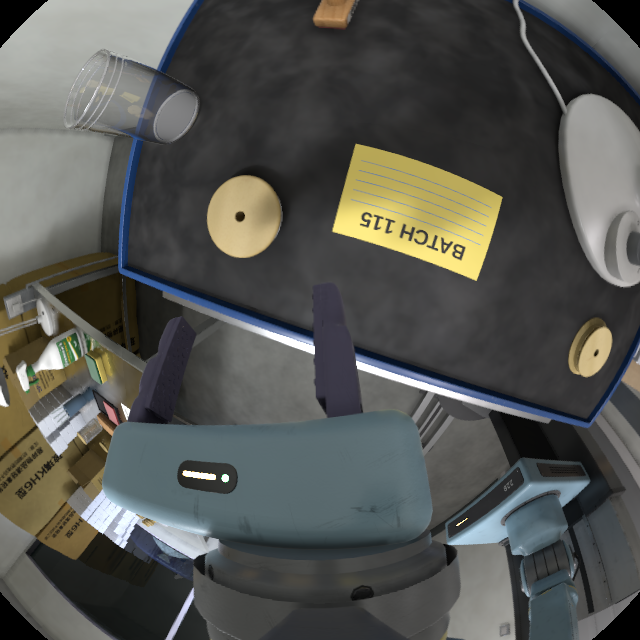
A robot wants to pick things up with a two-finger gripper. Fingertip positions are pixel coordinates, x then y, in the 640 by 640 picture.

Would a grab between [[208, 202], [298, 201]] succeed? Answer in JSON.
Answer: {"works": true}

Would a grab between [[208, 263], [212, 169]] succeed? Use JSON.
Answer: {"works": false, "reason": "slips"}

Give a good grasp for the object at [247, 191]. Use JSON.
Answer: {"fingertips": [[245, 266], [252, 166]]}

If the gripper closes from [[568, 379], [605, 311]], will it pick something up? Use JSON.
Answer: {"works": true}

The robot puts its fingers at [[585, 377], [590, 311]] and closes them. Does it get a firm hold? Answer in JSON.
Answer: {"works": true}

